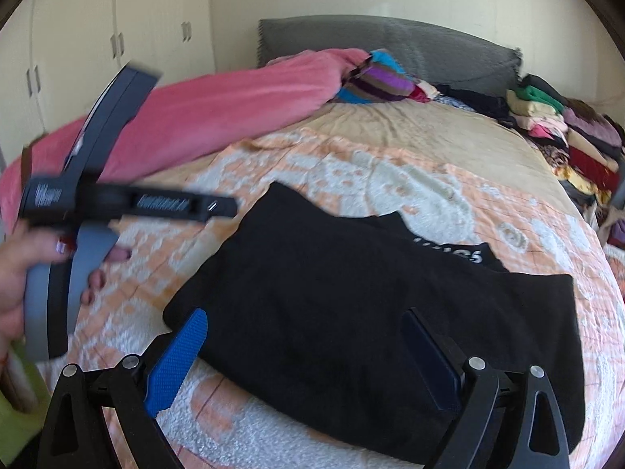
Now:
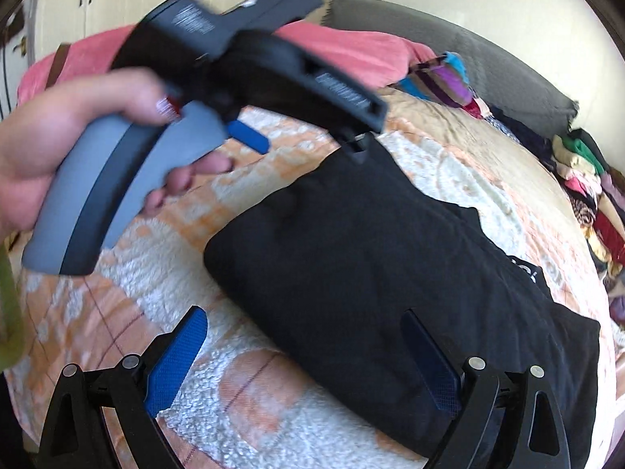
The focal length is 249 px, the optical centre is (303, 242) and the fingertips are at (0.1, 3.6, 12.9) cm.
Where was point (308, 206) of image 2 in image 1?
[232, 265]
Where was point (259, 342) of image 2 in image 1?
[213, 371]
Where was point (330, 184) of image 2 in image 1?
[247, 242]
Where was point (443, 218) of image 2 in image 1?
[356, 236]
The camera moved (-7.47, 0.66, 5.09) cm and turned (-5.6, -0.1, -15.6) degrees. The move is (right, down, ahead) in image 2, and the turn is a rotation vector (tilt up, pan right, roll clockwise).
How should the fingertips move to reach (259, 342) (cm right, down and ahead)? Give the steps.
In image 1: (213, 371)
Lens distortion: too large to triangulate
Depth by eye ≈ 13.9 cm
Right of the camera ≈ -2.6 cm
Down from the camera ≈ 6.0 cm
Offset = (right, down, depth) - fingertips = (-2.6, 6.0, 13.9) - (0.1, 3.6, 12.9) = (-2.7, 2.4, 1.0) cm
Between the fingers? no
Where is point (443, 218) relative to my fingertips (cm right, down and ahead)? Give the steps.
In image 1: (356, 236)
Lens distortion: too large to triangulate
Depth by eye ≈ 21.0 cm
Right of the camera ≈ 13.4 cm
Down from the camera ≈ -2.2 cm
Offset = (right, down, depth) - fingertips = (13.4, -2.2, 21.0) - (0.1, 3.6, 12.9) = (13.3, -5.8, 8.1) cm
Between the fingers? no
